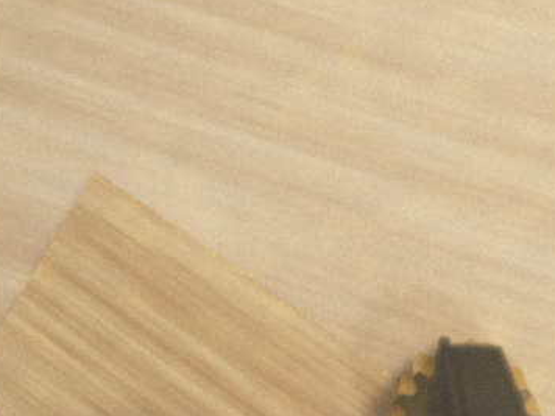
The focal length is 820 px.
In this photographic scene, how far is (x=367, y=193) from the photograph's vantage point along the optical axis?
0.21 m

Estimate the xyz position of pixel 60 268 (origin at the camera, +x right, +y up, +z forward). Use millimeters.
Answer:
(-59, -16, 226)

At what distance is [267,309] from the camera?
0.22m

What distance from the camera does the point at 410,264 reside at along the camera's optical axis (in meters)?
0.21

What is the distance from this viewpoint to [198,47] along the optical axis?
8.41 inches

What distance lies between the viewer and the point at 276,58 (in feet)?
0.69

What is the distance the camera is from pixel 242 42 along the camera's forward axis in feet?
0.69

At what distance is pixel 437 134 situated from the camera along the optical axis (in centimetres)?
20.5

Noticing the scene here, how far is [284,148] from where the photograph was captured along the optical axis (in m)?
0.21

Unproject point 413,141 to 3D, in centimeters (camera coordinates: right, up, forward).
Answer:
(3.4, 1.7, 20.6)

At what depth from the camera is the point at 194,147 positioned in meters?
0.22

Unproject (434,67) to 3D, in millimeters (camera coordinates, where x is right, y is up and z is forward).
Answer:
(39, 35, 203)
